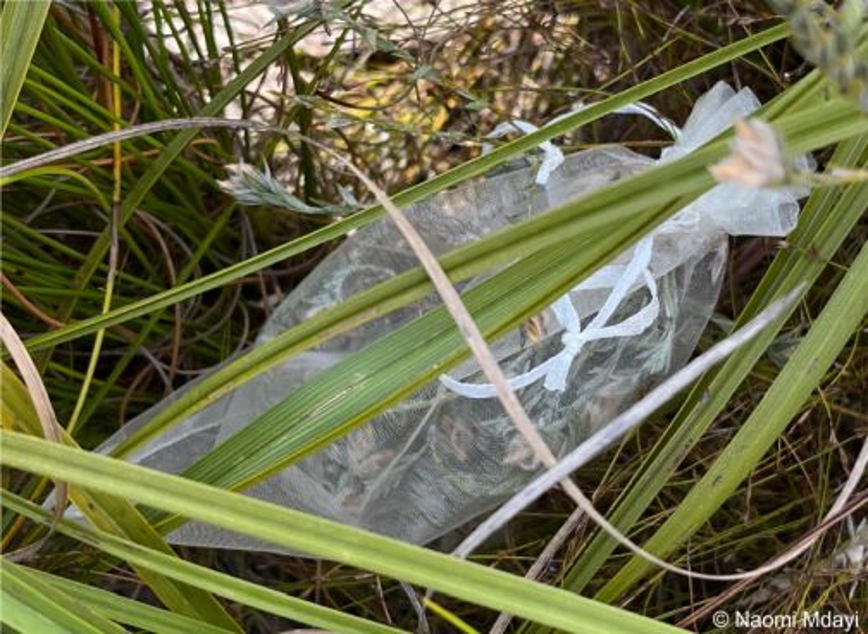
Checking: how far is the green grass blade at pixel x=410, y=192 from my camera right now?
33.5 centimetres
Depth of the organza bag at pixel x=543, y=354 from the viewer?
39.9 centimetres
i need the depth for the surface at x=688, y=176
27.4 centimetres
what depth is the ribbon bow at pixel x=581, y=335 at
36.9 centimetres
What depth would a depth sensor at the camera report for the surface at x=436, y=341?
31.7 centimetres
Next, the distance between the ribbon bow at pixel x=581, y=335 and the green grass blade at pixel x=410, y=192.
6.2 centimetres
